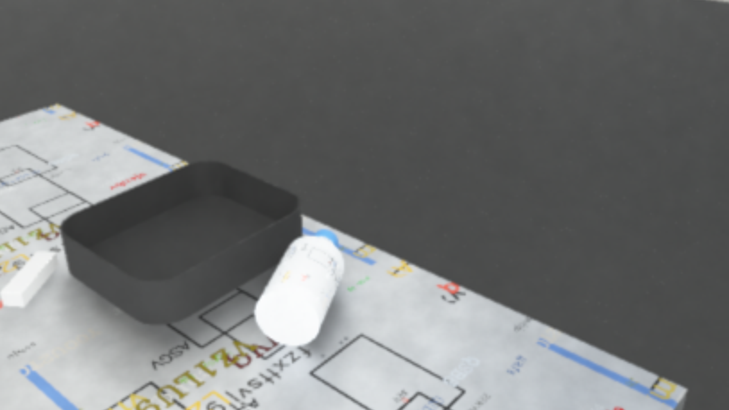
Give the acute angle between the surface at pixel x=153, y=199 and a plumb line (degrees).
0
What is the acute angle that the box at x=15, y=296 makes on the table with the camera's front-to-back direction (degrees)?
7
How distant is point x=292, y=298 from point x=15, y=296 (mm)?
313
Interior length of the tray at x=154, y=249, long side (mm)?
229
